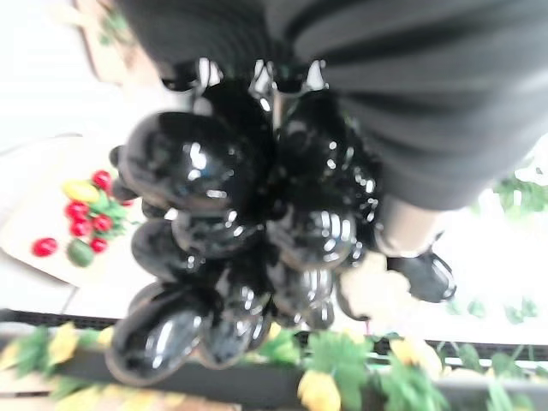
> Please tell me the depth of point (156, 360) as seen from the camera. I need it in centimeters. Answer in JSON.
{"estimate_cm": 7.5}
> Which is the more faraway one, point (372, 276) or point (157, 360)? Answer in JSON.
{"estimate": "point (372, 276)"}
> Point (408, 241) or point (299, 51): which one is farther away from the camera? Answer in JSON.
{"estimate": "point (408, 241)"}
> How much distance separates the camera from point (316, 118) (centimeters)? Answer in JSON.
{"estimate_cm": 8.5}
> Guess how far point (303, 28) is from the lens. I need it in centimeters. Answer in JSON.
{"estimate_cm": 5.2}
